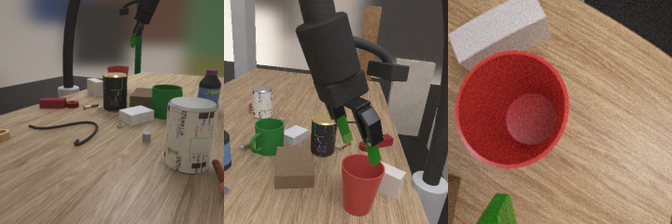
Seen from the camera, the cup near column 512, row 109 lies at a depth of thirty centimetres.
The camera is separated from the block near column 501, row 30 by twenty-six centimetres.
For the spot at column 553, row 221 versus the spot at column 640, row 5, closer to the camera is the spot at column 553, row 221.
Straight-line distance, the spot at column 622, row 124 to the block near column 501, row 30: seventeen centimetres.
